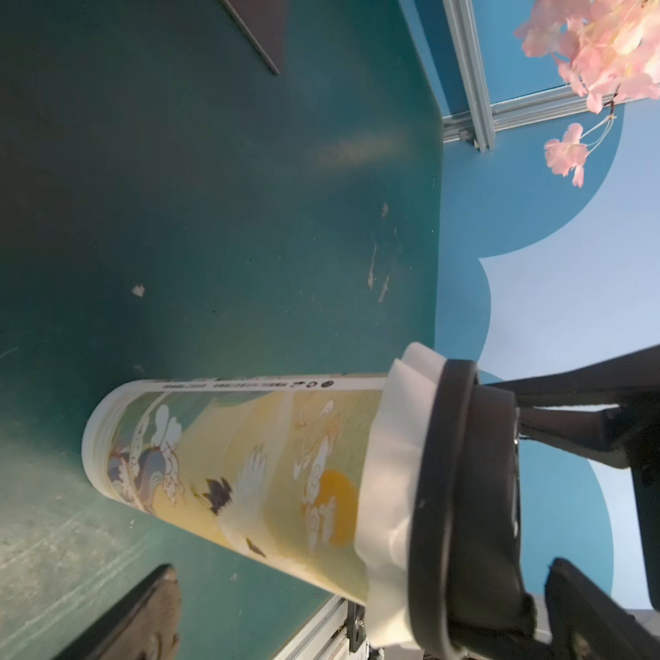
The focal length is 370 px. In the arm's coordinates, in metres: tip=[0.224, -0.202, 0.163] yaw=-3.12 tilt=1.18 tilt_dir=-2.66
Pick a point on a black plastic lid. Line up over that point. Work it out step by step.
Black plastic lid: at (448, 501)
Going straight down, the gripper lands at: (290, 531)
Gap right in the image ≈ 0.002 m
Gap up in the image ≈ 0.016 m
Image right, in the arm's axes = (cos(yaw), sin(yaw)) = (cos(-3.12), sin(-3.12)) = (-1.000, -0.022)
Image up, in the arm's axes = (-sin(yaw), cos(yaw)) = (0.022, -1.000)
Move = gap right * image right + gap up * image up = 0.002 * (-1.000, -0.022) + 0.016 * (0.022, -1.000) = (-0.002, -0.016) m
Target = tip + move = (0.224, -0.202) + (-0.002, -0.016) = (0.222, -0.218) m
Distance to move = sqrt((-0.002)^2 + (-0.016)^2) = 0.016 m
Lined up to begin with (within 0.02 m)? 0.016 < 0.02, so yes
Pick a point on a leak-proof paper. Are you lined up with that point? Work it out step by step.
Leak-proof paper: at (393, 457)
Going straight down, the gripper lands at: (290, 531)
Gap right in the image ≈ 0.003 m
Gap up in the image ≈ 0.023 m
Image right, in the arm's axes = (cos(yaw), sin(yaw)) = (cos(-3.12), sin(-3.12)) = (-1.000, -0.022)
Image up, in the arm's axes = (-sin(yaw), cos(yaw)) = (0.022, -1.000)
Move = gap right * image right + gap up * image up = 0.003 * (-1.000, -0.022) + 0.023 * (0.022, -1.000) = (-0.002, -0.023) m
Target = tip + move = (0.224, -0.202) + (-0.002, -0.023) = (0.222, -0.225) m
Distance to move = sqrt((-0.002)^2 + (-0.023)^2) = 0.023 m
Lined up (within 0.02 m)? 0.023 >= 0.02, so no
